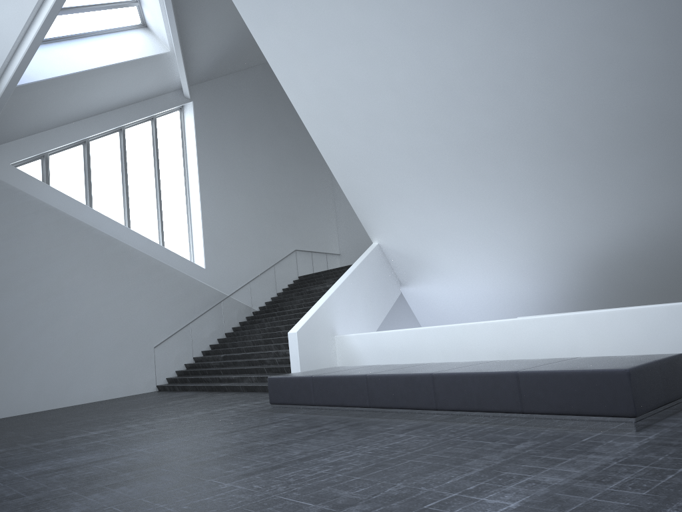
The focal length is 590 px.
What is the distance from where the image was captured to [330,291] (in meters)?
14.5

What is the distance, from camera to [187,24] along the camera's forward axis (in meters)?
16.8

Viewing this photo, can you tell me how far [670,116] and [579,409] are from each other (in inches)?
221

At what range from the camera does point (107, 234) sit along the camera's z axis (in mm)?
16715

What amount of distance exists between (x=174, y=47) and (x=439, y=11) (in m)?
9.63

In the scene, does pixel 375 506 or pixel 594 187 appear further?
pixel 594 187

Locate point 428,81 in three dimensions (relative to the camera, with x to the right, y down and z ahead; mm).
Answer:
(1666, -3312, 11232)

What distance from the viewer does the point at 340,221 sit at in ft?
88.9

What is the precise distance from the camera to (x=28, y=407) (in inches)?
556

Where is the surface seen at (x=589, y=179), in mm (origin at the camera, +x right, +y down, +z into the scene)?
(4633, -1433, 11001)

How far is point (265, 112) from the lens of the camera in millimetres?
23941

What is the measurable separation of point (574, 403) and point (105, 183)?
1553 centimetres

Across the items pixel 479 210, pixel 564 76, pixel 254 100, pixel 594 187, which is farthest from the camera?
pixel 254 100

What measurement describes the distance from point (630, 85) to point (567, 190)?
292 centimetres

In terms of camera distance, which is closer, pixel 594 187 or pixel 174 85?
pixel 594 187

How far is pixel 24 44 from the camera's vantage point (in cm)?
1199

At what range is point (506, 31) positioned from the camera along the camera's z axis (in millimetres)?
9398

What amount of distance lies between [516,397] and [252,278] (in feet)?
53.5

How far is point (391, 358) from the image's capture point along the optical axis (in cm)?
1273

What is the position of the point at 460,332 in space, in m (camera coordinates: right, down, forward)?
(2.30, 1.47, 11.37)

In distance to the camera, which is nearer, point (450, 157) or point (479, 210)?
point (450, 157)

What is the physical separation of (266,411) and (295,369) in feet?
8.63

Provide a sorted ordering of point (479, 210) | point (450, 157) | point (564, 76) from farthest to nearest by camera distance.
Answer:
point (479, 210) → point (450, 157) → point (564, 76)
